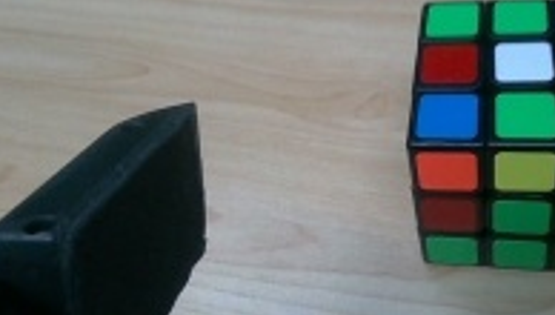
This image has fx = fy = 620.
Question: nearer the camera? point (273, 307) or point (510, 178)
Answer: point (510, 178)

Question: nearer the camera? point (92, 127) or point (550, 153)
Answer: point (550, 153)

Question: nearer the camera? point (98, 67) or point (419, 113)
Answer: point (419, 113)

